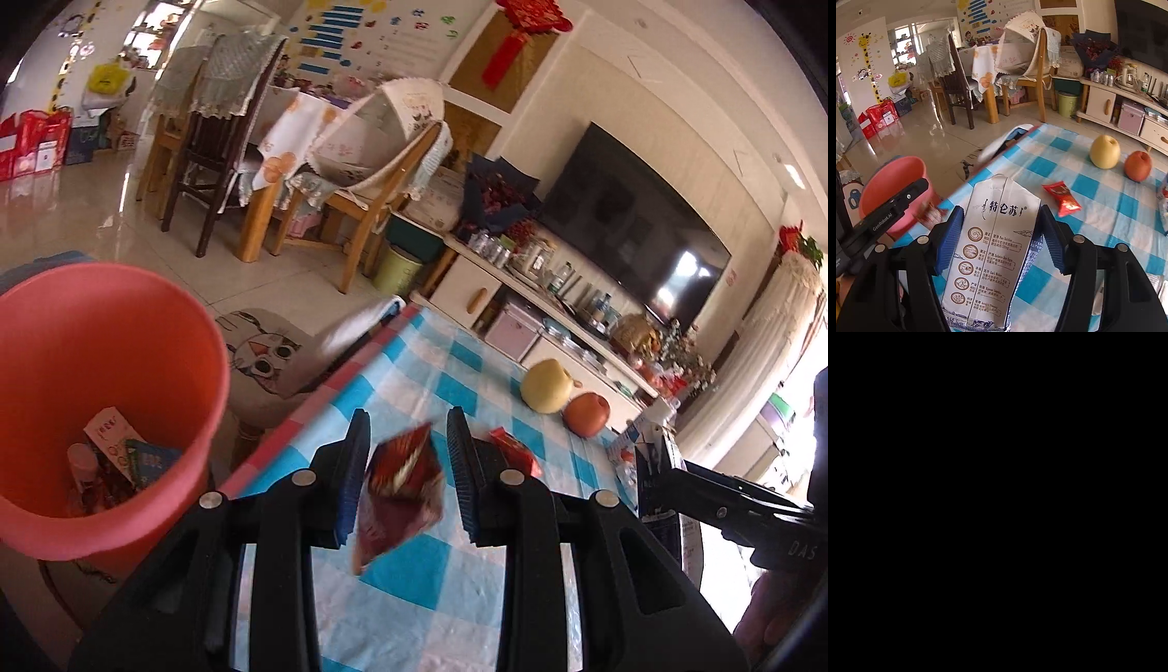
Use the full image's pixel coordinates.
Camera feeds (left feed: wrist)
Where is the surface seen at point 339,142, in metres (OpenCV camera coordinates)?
(-0.301, -0.843, 1.160)

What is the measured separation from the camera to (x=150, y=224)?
1.083 m

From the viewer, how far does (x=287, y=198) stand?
129.4 cm

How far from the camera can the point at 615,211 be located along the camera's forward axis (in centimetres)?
135.7

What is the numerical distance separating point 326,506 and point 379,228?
1.598 meters

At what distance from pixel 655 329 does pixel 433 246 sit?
141.9 centimetres

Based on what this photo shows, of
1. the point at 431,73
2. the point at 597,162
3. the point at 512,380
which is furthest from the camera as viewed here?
the point at 431,73

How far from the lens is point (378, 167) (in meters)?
1.229

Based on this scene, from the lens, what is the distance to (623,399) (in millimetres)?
1417

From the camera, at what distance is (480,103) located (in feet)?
4.565

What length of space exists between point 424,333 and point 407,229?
1216 millimetres

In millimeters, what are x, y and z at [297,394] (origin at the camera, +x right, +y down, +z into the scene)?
(-128, 66, 349)

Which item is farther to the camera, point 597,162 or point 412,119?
point 597,162

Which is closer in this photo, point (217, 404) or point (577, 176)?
point (217, 404)

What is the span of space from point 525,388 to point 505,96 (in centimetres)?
173.4

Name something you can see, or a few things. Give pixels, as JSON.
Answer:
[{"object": "dark red snack wrapper", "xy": [400, 492]}, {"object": "pink bucket", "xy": [103, 373]}]

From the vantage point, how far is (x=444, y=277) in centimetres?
153.2

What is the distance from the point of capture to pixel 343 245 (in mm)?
1907
